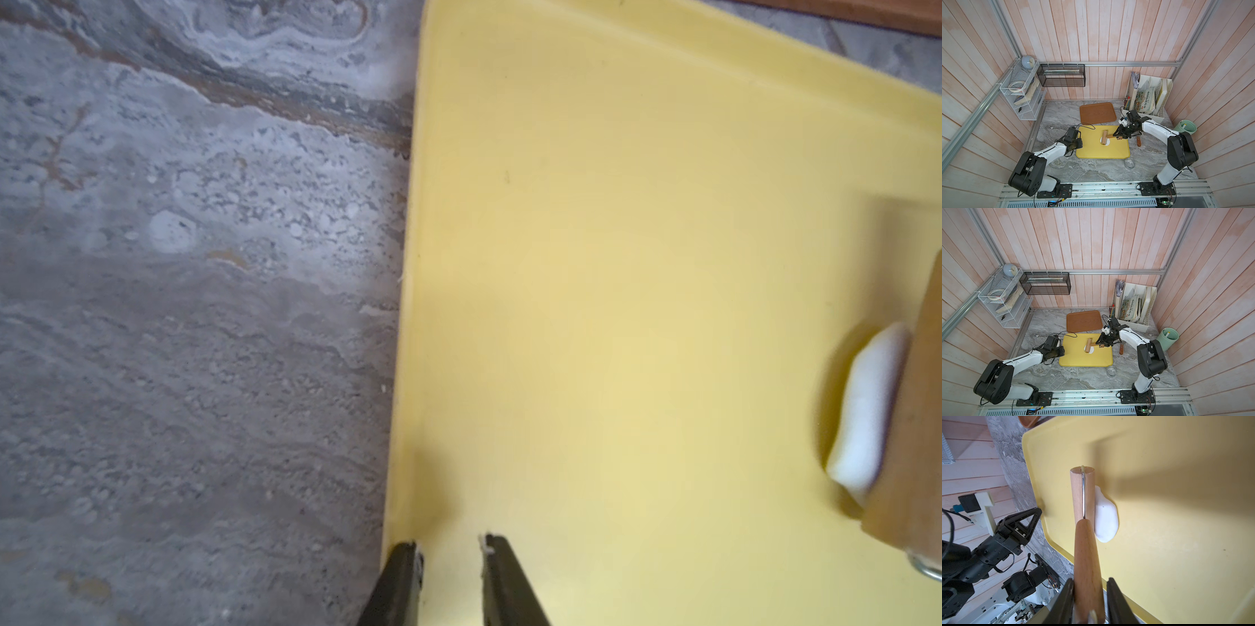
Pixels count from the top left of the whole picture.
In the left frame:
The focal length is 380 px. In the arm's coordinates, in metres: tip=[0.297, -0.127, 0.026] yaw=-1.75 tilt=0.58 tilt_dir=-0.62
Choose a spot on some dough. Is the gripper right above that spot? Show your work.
Dough: at (869, 414)
Going straight down, the gripper lands at: (436, 530)
Error right in the picture ≈ 0.160 m
Error up in the picture ≈ 0.026 m
Picture right, in the arm's axes = (cos(yaw), sin(yaw)) = (cos(-1.75), sin(-1.75)) = (-0.178, -0.984)
Picture up, in the arm's axes = (-sin(yaw), cos(yaw)) = (0.984, -0.178)
Move = error right × picture right + error up × picture up = 0.160 × (-0.178, -0.984) + 0.026 × (0.984, -0.178) = (-0.003, -0.162) m
New position = tip + move = (0.297, -0.127) + (-0.003, -0.162) = (0.294, -0.289) m
Length of the move = √((-0.003)² + (-0.162)²) = 0.162 m
Lined up (within 0.02 m)? 0.162 ≥ 0.02, so no
